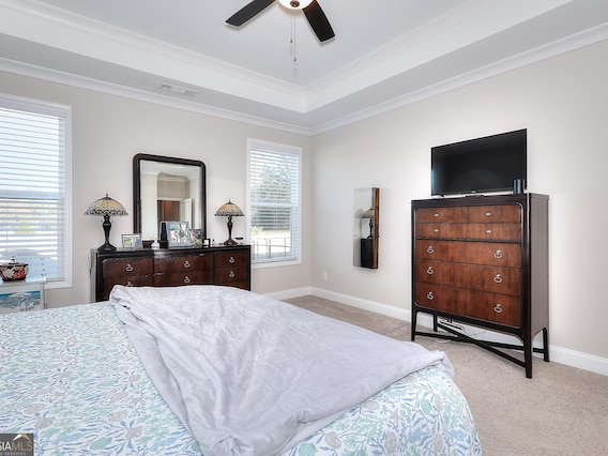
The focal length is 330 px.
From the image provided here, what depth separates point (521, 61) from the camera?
3.02 m

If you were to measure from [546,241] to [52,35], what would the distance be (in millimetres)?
4605

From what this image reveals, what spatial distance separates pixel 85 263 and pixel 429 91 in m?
4.19

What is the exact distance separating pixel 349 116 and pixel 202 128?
200 cm

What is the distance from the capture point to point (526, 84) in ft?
9.93

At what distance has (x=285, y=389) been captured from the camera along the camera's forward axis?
1010 millimetres

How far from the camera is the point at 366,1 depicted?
2.74m

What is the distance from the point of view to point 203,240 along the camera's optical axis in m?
4.12

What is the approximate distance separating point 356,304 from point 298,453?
3967mm

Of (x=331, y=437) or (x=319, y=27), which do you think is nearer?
(x=331, y=437)

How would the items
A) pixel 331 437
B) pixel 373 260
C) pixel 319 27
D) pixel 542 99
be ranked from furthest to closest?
pixel 373 260 > pixel 542 99 > pixel 319 27 > pixel 331 437

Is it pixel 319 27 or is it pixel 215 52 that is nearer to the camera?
pixel 319 27

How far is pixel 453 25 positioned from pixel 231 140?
9.55ft

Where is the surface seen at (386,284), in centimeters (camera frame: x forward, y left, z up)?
(428, -107, -72)

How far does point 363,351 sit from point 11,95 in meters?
3.96

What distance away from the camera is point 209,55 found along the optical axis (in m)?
3.62

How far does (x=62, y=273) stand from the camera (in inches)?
136

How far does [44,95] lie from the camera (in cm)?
336

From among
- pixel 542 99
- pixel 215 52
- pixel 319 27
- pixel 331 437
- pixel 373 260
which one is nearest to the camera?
pixel 331 437

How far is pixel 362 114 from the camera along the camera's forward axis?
453 cm

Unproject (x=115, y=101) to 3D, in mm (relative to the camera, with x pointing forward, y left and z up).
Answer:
(3732, 2090, 1407)

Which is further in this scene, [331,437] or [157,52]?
[157,52]

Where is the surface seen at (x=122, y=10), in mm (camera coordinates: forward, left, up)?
(2855, 1536, 1848)
